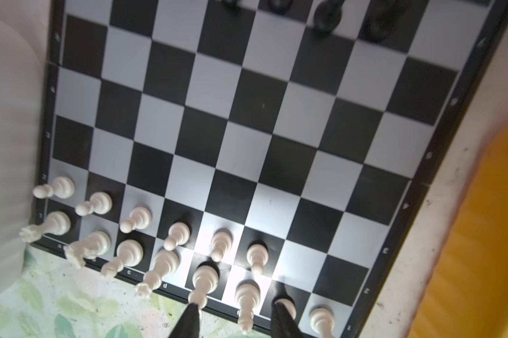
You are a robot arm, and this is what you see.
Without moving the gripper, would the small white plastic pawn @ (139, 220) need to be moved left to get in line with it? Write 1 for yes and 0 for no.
0
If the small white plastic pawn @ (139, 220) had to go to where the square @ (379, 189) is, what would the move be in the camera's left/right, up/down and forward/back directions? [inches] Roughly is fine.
Right: 7 inches, up: 1 inch, back: 1 inch
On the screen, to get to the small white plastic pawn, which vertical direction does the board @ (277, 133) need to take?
Down
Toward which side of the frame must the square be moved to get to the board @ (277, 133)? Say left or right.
Left
